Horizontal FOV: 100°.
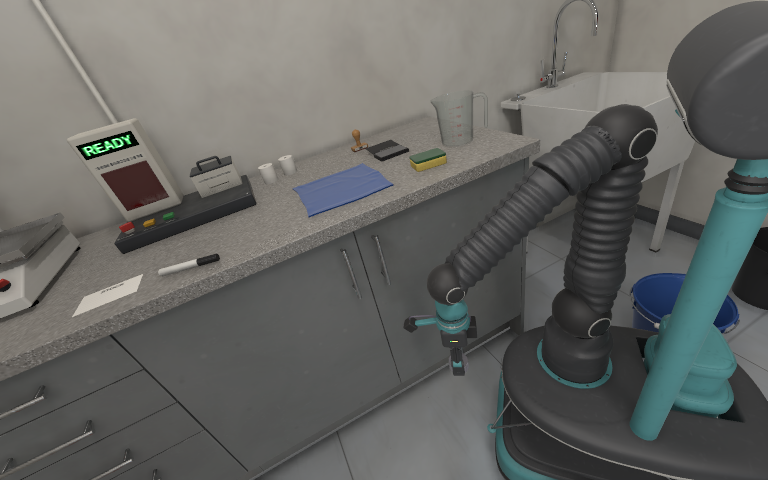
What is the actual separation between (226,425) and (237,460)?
0.186 meters

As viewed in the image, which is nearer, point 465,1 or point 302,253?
point 302,253

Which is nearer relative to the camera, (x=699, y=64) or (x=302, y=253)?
(x=699, y=64)

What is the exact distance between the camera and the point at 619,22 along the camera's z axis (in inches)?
64.85

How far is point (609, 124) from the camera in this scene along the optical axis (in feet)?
1.697

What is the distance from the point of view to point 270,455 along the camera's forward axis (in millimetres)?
1087

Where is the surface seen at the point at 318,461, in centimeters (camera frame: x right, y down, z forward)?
(-24.5, 82.7, 120.3)

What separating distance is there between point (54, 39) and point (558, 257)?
2.211 metres

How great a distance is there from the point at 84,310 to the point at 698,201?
2.474 m

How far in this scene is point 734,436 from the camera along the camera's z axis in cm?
66.2

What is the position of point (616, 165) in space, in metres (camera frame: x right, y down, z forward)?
(0.391, -0.125, 0.541)

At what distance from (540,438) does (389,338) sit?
530 mm

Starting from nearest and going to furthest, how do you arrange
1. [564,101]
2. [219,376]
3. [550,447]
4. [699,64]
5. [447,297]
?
[699,64]
[447,297]
[219,376]
[550,447]
[564,101]

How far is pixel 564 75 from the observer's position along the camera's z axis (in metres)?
1.668

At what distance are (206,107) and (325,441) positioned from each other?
130.0 cm

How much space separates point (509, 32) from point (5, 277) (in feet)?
6.181

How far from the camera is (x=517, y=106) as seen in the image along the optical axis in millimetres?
1485

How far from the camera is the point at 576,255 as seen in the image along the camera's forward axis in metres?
0.681

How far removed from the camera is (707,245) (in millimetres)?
438

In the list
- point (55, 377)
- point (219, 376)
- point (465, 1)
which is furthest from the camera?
point (465, 1)

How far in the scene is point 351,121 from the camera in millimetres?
1309

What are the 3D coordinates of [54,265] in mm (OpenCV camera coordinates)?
(-871, 67, 851)

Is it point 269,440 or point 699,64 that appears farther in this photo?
point 269,440
